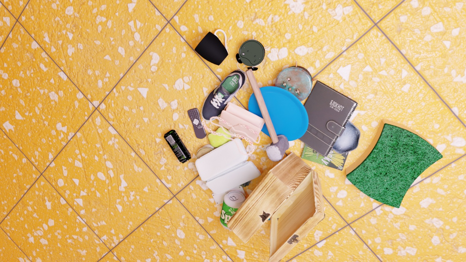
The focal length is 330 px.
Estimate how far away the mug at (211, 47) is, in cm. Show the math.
Endpoints: (224, 31), (202, 57)
Actual span ≈ 11.8 cm
Apparent span = √((224 − 202)² + (57 − 31)²) = 34 px
Distance from the camera = focal length × actual span / apparent span = 330 × 11.8 / 34 = 114.5 cm
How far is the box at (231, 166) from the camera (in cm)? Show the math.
Endpoints: (200, 178), (247, 154)
Actual span ≈ 19.7 cm
Apparent span = √((247 − 200)² + (178 − 154)²) = 53 px
Distance from the camera = focal length × actual span / apparent span = 330 × 19.7 / 53 = 122.7 cm
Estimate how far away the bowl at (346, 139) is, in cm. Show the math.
Endpoints: (353, 124), (337, 152)
Actual span ≈ 10.8 cm
Apparent span = √((353 − 337)² + (152 − 124)²) = 32 px
Distance from the camera = focal length × actual span / apparent span = 330 × 10.8 / 32 = 111.4 cm
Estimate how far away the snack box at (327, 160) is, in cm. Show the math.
Endpoints: (303, 149), (345, 161)
Actual span ≈ 15.5 cm
Apparent span = √((345 − 303)² + (161 − 149)²) = 44 px
Distance from the camera = focal length × actual span / apparent span = 330 × 15.5 / 44 = 116.2 cm
